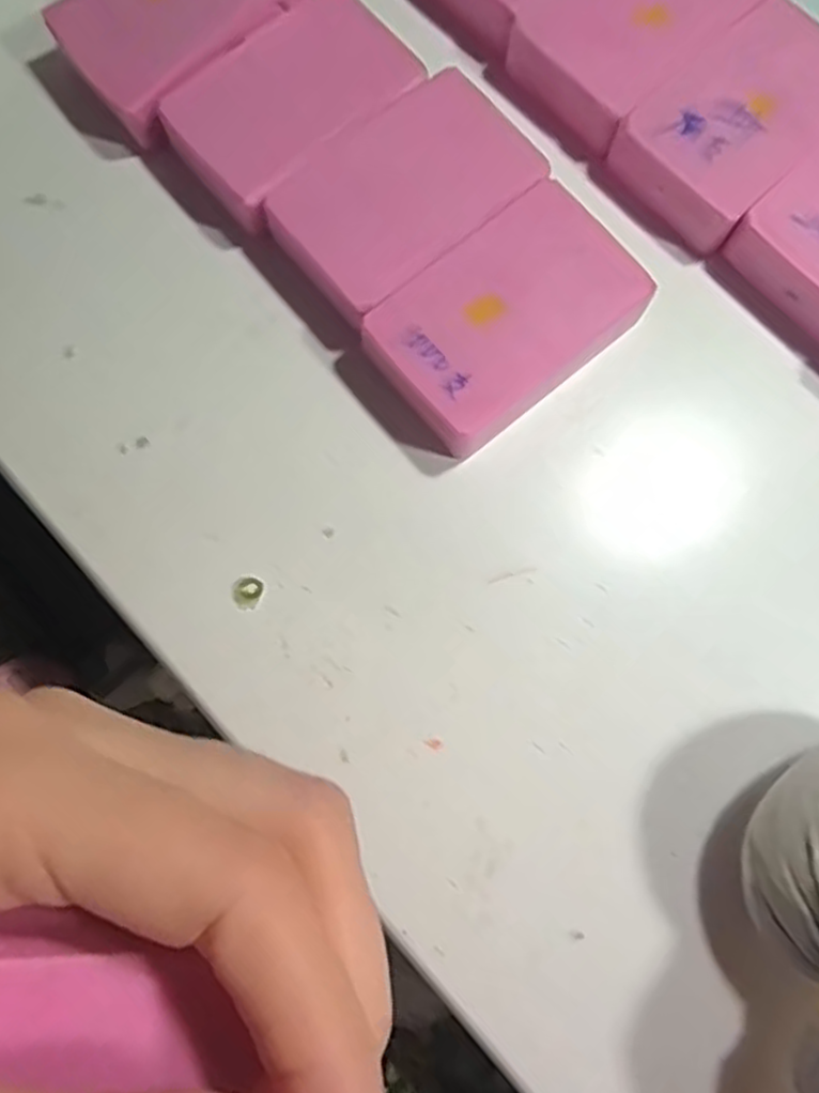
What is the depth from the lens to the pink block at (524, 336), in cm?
21.4
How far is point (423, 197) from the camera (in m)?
0.213
